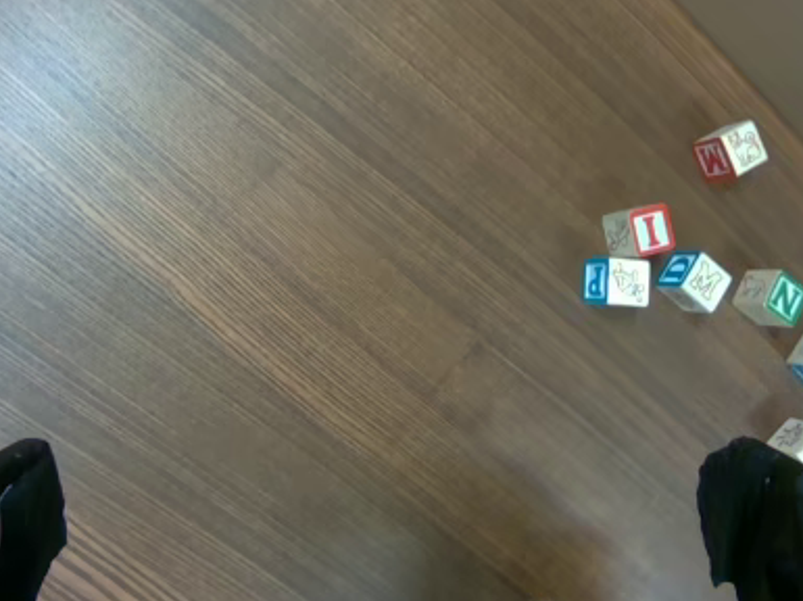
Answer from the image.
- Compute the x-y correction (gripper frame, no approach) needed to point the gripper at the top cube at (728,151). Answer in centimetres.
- 22.8 cm to the right, 7.9 cm down
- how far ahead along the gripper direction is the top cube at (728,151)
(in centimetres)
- Around 36.7 cm
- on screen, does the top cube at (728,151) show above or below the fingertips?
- Above
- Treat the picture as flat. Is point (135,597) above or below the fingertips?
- Below
